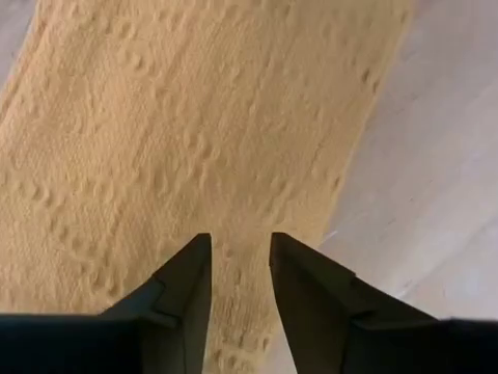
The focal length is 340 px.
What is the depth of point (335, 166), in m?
0.157
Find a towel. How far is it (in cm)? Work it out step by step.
Position in the image: (182, 109)
Endpoints: (7, 81), (331, 211)
Apparent span = √((331 − 7)² + (211 − 81)²) = 349 px
True span ≈ 16.7 cm
Depth = focal length × true span / apparent span = 340 × 16.7 / 349 = 16.3 cm
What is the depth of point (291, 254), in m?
0.085
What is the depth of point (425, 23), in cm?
16.0
